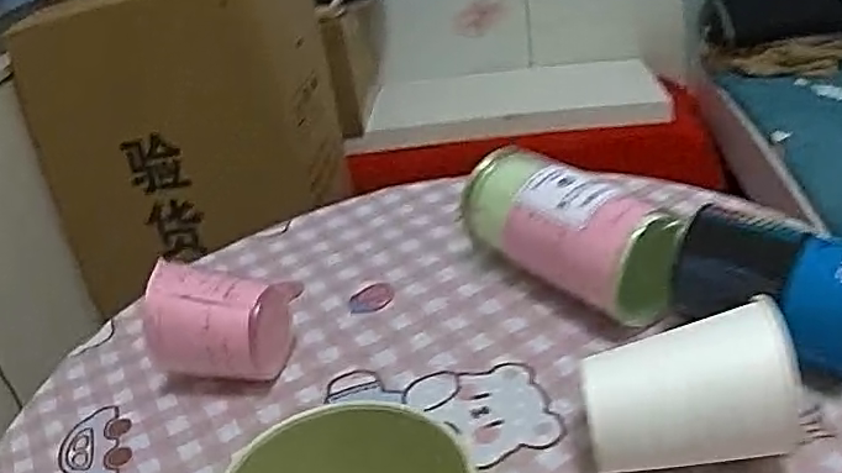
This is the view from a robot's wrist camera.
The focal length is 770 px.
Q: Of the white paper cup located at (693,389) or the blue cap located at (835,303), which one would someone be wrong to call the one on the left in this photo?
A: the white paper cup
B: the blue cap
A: B
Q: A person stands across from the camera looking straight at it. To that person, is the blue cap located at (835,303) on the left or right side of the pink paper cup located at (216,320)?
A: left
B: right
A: A
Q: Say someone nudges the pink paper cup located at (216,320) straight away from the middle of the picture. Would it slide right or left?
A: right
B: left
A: B
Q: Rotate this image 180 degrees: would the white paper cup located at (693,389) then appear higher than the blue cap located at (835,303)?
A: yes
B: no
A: A
